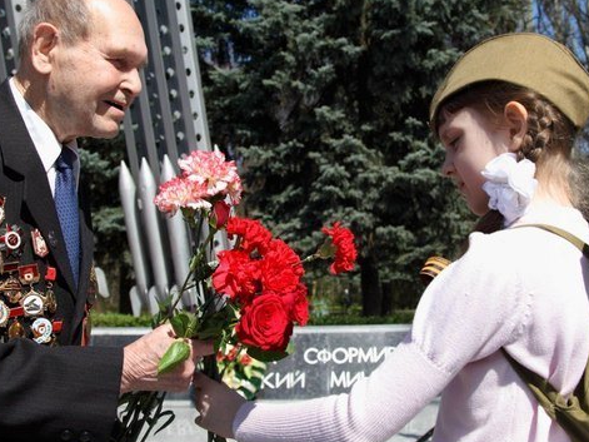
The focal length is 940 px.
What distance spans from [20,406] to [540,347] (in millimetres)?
891

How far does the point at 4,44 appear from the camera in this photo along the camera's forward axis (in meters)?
11.7

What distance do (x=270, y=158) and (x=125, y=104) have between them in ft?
57.4

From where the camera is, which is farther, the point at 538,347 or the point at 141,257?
the point at 141,257

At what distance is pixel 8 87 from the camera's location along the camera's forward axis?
1924mm

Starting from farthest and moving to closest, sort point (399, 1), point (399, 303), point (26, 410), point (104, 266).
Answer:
point (399, 303) → point (104, 266) → point (399, 1) → point (26, 410)

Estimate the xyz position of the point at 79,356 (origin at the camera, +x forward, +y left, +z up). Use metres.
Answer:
(1.65, 0.38, -0.24)

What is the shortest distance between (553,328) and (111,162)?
18.5 m

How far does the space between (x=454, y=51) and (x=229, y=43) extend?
4.97m

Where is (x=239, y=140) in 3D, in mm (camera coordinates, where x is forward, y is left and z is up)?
(19891, 1162, 1691)

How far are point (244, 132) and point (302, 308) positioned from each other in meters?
18.1

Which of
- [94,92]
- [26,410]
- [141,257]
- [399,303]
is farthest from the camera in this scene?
[399,303]

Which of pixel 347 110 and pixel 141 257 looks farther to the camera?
pixel 347 110

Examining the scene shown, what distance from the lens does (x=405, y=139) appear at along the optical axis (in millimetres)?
19039

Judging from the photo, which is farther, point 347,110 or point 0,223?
point 347,110

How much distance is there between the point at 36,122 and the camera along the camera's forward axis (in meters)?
1.91

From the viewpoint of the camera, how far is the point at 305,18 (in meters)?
19.7

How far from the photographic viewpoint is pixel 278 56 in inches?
753

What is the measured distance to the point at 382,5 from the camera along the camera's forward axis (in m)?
18.6

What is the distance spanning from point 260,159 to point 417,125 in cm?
327

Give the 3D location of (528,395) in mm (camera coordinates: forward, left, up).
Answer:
(1644, -411, -305)

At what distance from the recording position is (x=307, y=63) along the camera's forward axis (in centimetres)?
1931

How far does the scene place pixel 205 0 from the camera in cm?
2051
